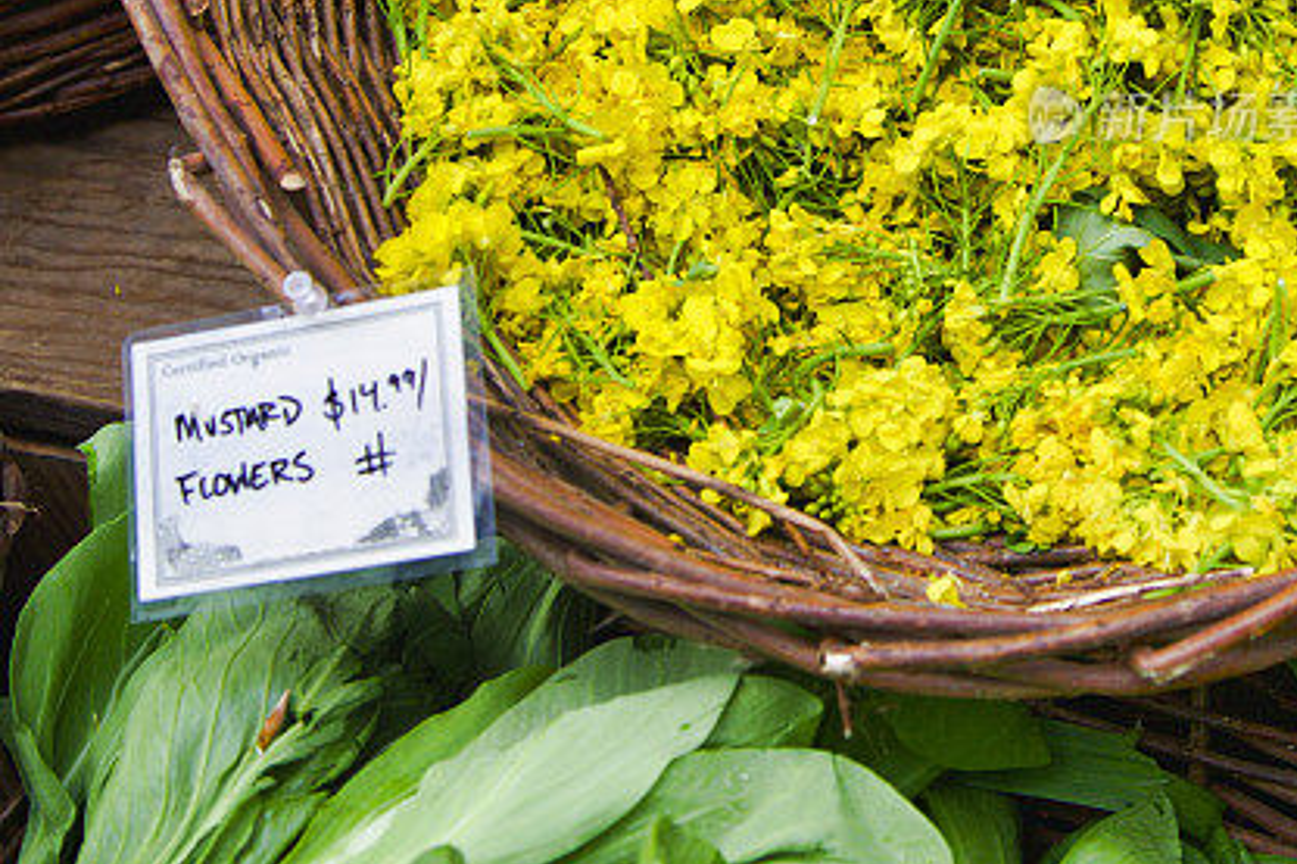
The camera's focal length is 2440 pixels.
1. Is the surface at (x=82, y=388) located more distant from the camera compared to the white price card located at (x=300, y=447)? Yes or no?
yes
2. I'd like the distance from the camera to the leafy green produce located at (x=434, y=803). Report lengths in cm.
Around 68.3 cm.
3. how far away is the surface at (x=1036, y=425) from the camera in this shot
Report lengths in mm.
Estimated at 708 mm.
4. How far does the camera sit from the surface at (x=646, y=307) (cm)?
Looks like 71.2 cm.
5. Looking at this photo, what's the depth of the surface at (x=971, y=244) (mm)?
The depth is 754 mm.
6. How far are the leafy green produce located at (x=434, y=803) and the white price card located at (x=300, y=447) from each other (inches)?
Roughly 4.2 in in a straight line.
